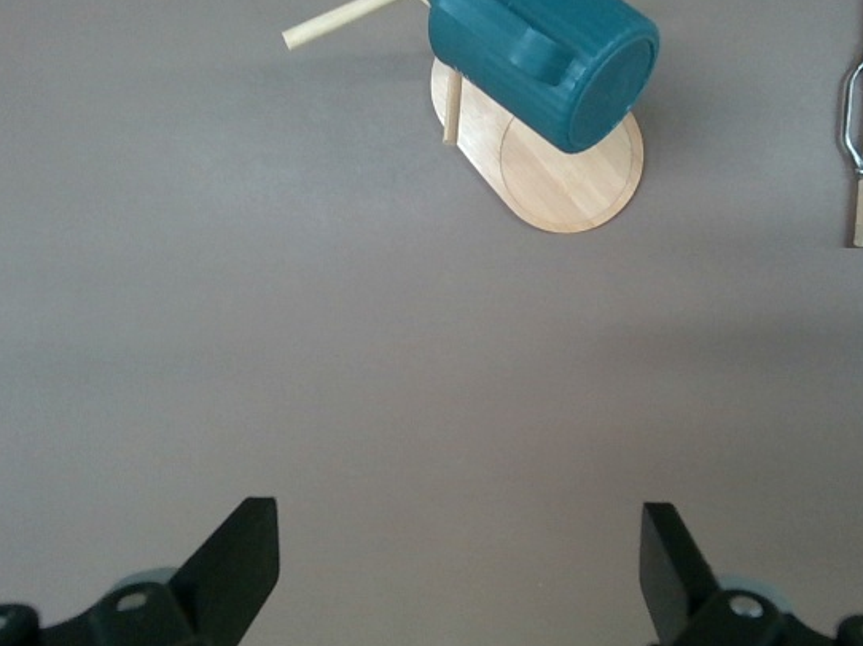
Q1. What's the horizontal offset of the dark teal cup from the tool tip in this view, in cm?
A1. right: 2.4

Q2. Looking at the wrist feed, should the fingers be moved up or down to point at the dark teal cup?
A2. up

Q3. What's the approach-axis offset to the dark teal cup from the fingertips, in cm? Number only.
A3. 12.3

